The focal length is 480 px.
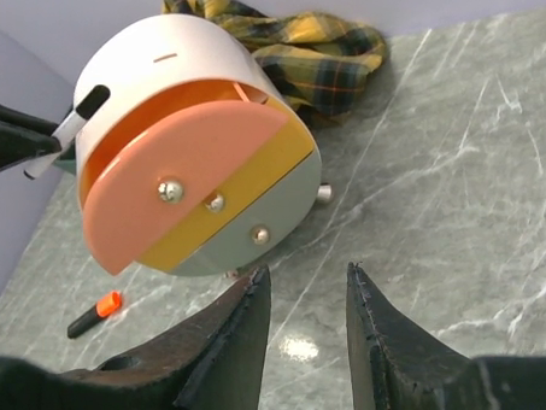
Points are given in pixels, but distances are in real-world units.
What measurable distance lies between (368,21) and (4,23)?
74.2 centimetres

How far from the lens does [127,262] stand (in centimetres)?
44.5

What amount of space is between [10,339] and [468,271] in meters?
0.787

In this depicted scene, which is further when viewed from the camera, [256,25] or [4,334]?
[4,334]

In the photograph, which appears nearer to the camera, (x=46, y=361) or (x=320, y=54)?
(x=320, y=54)

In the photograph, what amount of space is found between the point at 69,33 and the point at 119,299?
0.537 metres

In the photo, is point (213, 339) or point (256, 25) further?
point (256, 25)

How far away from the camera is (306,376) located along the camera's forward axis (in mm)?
483

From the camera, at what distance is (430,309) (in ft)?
1.438

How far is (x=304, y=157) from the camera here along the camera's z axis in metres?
0.495

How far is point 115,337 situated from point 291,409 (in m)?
0.327

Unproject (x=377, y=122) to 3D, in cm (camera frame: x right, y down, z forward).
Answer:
(13.3, -10.5, 59.3)

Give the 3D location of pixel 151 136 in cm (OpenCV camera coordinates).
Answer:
(-9.3, -5.2, 37.7)

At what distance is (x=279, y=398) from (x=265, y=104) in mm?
299

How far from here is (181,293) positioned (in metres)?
0.656

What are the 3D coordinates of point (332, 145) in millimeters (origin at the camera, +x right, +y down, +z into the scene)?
(78, -78, 621)

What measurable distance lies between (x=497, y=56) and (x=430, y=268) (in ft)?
0.882

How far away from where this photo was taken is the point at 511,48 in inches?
20.61

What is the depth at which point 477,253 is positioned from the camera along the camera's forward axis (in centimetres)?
43.6

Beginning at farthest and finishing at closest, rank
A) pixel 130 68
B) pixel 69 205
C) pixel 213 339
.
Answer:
1. pixel 69 205
2. pixel 130 68
3. pixel 213 339

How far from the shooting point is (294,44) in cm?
69.0

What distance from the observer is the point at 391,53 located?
25.04 inches

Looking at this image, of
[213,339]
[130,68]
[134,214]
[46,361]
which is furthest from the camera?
[46,361]
